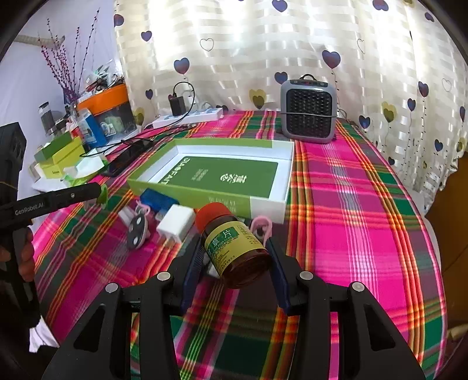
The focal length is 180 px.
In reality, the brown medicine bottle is 2.8 cm wide.
